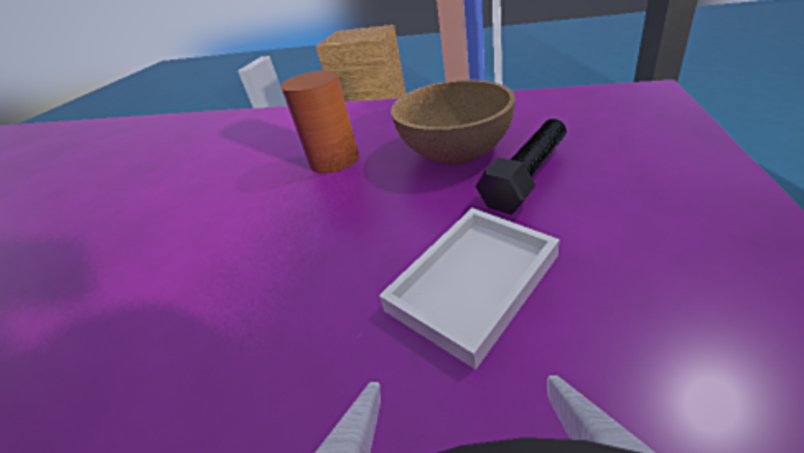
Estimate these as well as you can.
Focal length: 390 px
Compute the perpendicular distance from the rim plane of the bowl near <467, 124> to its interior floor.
4.1 cm
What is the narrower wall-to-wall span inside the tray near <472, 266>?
4.9 cm
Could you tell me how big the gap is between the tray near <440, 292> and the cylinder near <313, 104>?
13.6 cm
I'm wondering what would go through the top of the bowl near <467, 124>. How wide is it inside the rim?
9.1 cm
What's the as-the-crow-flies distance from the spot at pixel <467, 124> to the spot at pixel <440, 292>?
12.5 cm
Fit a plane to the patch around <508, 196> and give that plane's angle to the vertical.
1 deg
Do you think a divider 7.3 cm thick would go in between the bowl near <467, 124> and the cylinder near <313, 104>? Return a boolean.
False
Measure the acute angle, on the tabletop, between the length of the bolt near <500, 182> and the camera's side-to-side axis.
51 deg
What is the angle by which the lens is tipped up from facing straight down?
52 deg
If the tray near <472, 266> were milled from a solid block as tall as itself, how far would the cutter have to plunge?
0.8 cm
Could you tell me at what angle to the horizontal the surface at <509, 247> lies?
2 deg
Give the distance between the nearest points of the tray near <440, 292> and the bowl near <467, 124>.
5.7 cm
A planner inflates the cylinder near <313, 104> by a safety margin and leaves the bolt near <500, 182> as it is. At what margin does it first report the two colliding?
12.6 cm
